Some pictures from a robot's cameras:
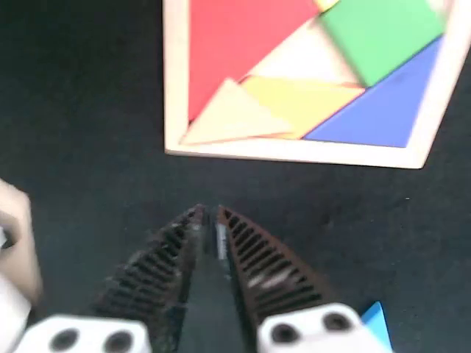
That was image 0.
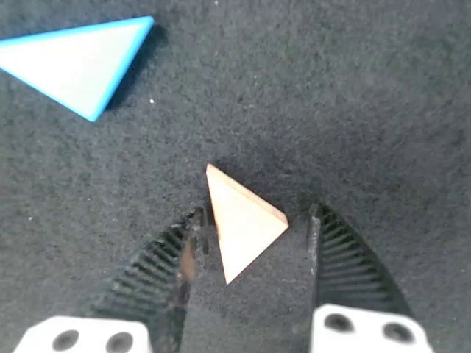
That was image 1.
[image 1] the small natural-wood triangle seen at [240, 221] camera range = 5 inches
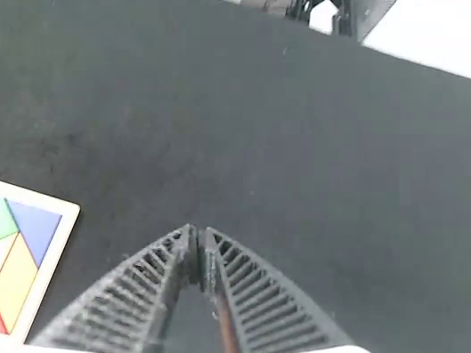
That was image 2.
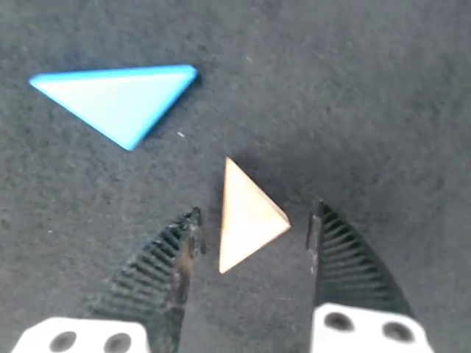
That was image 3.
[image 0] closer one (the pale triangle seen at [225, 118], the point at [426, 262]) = the pale triangle seen at [225, 118]
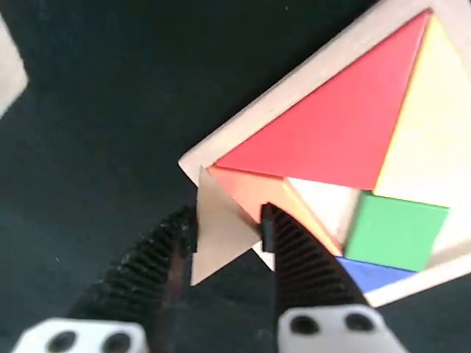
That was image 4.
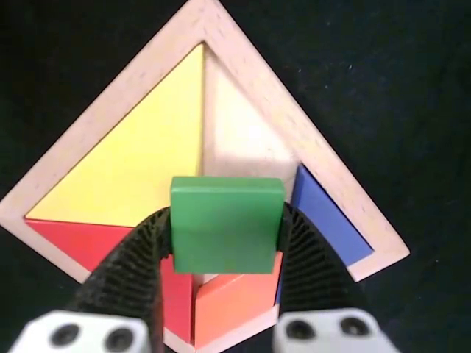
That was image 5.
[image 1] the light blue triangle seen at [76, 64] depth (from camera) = 4 inches
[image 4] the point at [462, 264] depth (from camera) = 6 inches
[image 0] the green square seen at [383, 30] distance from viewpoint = 5 inches
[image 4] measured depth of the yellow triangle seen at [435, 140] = 5 inches
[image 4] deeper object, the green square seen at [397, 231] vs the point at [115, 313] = the green square seen at [397, 231]
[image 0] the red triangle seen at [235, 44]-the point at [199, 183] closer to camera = the red triangle seen at [235, 44]
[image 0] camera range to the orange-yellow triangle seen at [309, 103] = 6 inches
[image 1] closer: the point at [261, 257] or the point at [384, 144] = the point at [384, 144]
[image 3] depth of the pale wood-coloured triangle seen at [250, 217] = 5 inches
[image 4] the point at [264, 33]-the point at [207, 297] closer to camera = the point at [264, 33]
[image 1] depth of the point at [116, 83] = 4 inches
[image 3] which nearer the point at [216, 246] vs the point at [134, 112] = the point at [134, 112]
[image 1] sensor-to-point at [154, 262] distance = 4 inches
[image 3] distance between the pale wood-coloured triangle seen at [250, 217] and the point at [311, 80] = 2 inches
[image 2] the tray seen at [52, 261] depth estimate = 13 inches
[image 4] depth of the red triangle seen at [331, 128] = 5 inches
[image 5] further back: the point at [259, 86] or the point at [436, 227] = the point at [436, 227]
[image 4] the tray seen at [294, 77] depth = 5 inches
